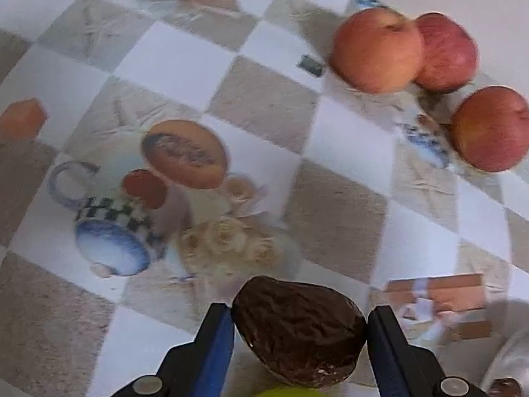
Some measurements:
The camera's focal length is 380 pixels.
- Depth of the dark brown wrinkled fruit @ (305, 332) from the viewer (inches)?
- 4.2 inches
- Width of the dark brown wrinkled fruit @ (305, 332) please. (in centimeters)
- 4.1 centimeters
